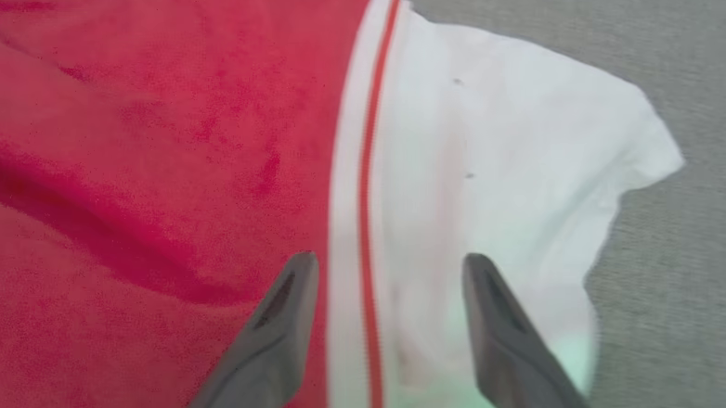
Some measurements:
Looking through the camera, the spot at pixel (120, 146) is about 17.7 cm away.
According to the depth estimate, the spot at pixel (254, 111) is 18.9 cm from the camera.
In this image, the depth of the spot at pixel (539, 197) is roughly 17.6 cm.
